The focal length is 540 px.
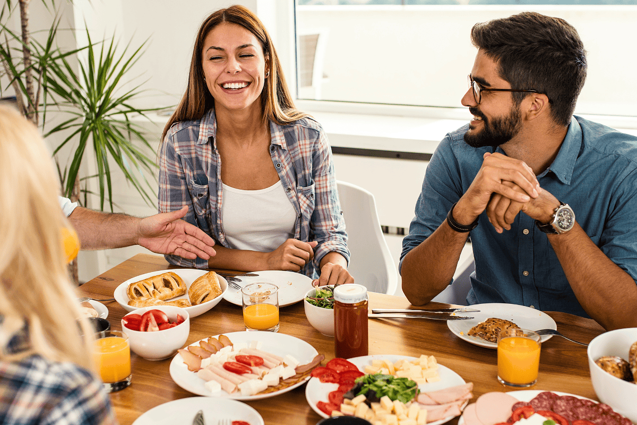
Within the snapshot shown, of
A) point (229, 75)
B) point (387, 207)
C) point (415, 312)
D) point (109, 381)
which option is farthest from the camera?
point (387, 207)

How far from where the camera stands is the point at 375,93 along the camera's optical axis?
10.0 feet

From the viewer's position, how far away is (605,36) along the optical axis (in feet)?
8.41

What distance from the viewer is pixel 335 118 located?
3.07m

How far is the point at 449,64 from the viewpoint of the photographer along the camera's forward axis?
2.86m

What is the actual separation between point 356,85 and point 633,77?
1383 millimetres

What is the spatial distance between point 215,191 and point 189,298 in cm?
57

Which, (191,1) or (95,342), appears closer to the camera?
(95,342)

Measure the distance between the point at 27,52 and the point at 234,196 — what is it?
1350 mm

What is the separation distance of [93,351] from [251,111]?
133 cm

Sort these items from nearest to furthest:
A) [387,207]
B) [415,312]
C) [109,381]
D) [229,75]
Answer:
[109,381] → [415,312] → [229,75] → [387,207]

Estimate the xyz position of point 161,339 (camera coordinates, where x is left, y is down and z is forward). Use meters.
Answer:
(0.32, 0.26, 1.10)

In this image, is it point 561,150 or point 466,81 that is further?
point 466,81

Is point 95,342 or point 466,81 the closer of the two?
point 95,342

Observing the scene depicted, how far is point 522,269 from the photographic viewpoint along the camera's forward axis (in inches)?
61.7

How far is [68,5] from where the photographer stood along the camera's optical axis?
9.44 feet

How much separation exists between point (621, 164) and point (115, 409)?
134cm

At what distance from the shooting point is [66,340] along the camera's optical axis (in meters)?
0.60

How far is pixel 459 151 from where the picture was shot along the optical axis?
1.64m

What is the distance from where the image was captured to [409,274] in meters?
1.48

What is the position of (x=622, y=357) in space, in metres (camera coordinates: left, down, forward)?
(-0.56, 0.27, 1.00)

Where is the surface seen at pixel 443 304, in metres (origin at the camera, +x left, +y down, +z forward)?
(-0.33, 0.24, 1.41)

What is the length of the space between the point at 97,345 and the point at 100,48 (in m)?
2.39
